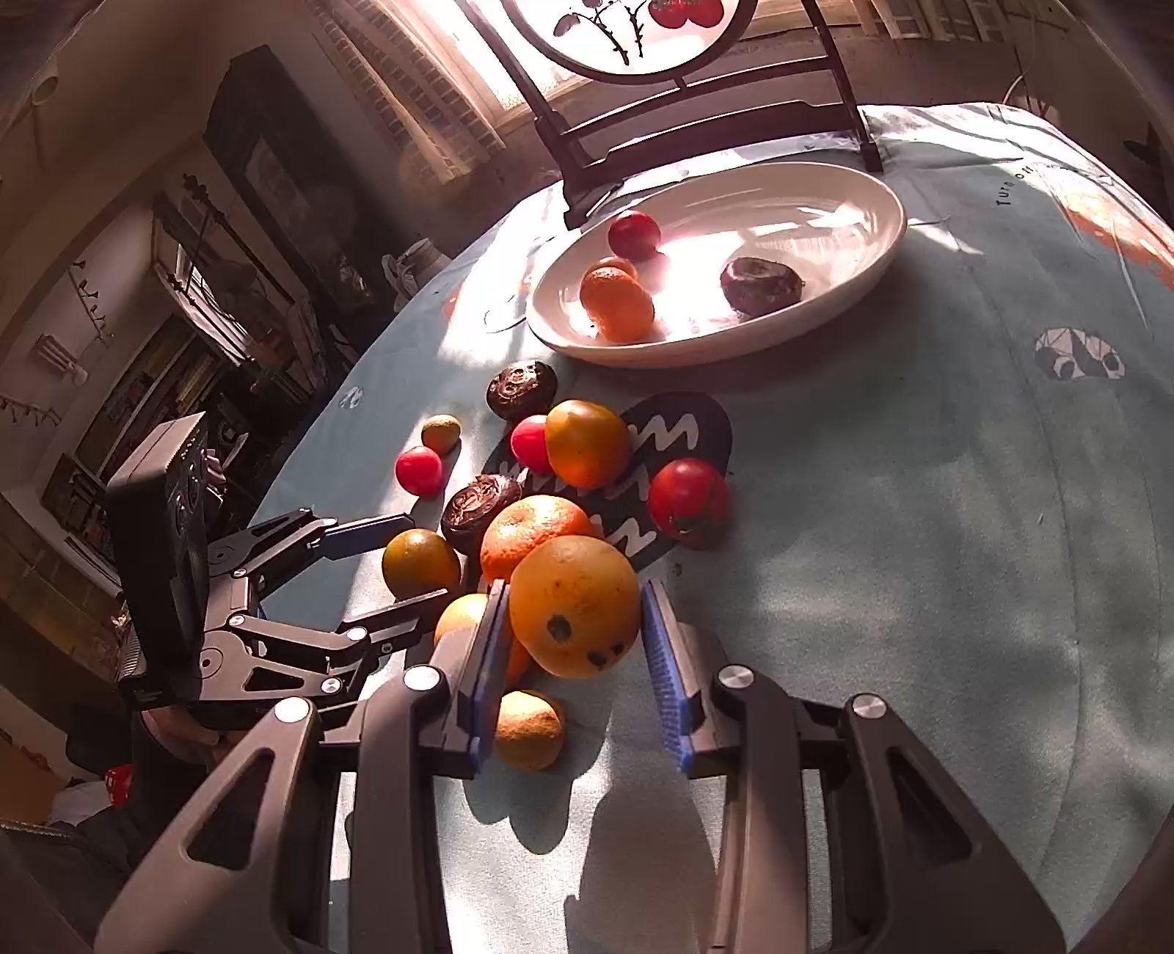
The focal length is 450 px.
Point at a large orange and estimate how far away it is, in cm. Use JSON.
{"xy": [540, 518], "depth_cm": 16.4}
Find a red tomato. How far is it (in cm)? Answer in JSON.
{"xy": [687, 494], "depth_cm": 15.1}
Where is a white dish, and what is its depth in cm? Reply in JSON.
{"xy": [833, 223], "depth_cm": 23.4}
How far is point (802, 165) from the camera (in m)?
0.255
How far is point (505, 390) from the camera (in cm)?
26.4
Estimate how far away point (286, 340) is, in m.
2.311
